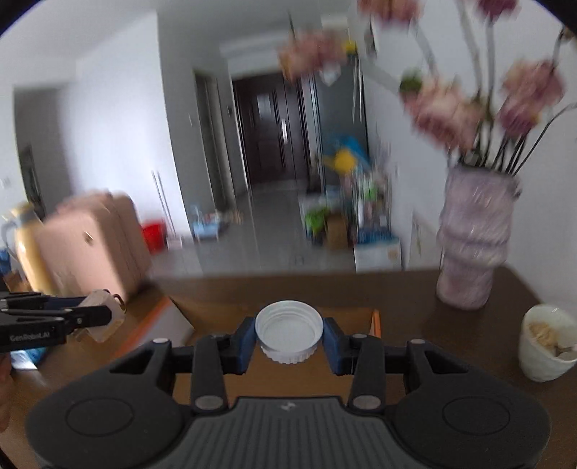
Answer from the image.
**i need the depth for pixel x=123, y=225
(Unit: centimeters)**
It's about 49.7cm away.

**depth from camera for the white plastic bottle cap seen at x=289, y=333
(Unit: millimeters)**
About 126mm from the camera.

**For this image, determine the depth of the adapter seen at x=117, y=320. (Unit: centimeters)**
Maybe 27.4cm.

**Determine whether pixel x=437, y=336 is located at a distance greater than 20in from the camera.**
no

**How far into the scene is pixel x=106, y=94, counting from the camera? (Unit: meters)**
It's roughly 2.021m from the lens.

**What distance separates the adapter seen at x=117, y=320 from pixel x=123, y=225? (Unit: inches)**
I get 12.1in.

